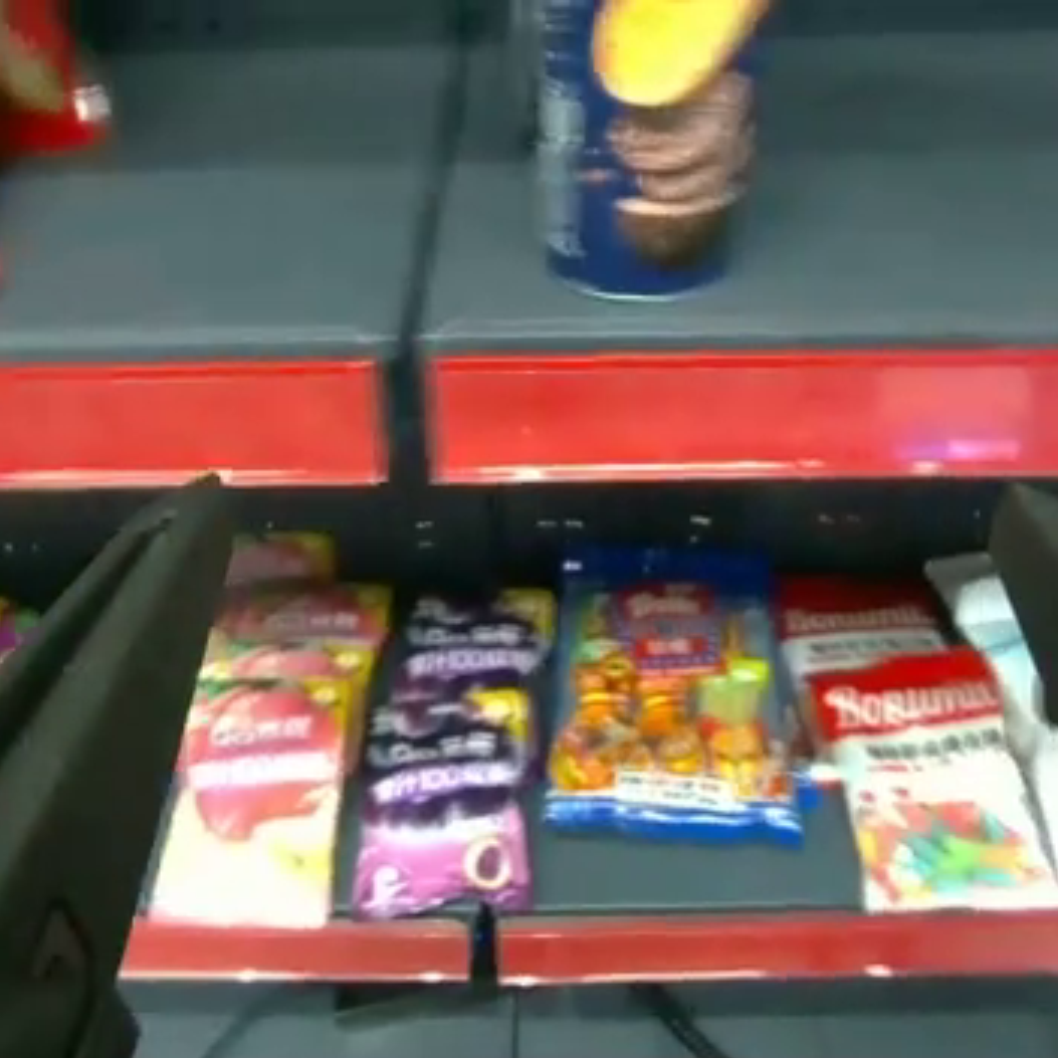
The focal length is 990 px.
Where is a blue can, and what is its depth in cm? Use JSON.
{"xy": [643, 58], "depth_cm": 27.7}
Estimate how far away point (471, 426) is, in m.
0.312
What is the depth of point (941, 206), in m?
0.372
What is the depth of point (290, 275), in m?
0.343
